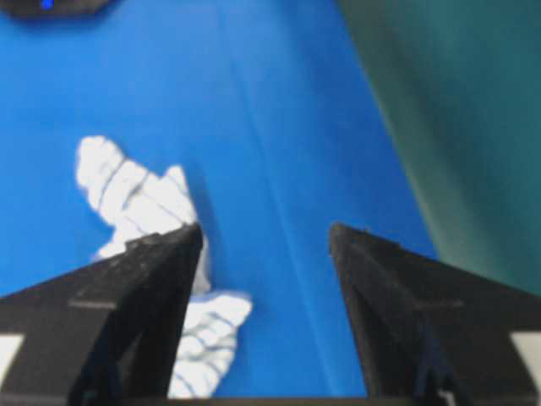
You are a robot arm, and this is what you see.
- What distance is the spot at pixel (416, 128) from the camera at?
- approximately 562 millimetres
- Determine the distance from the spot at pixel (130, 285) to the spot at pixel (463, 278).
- approximately 60 millimetres
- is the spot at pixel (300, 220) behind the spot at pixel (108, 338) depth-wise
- yep
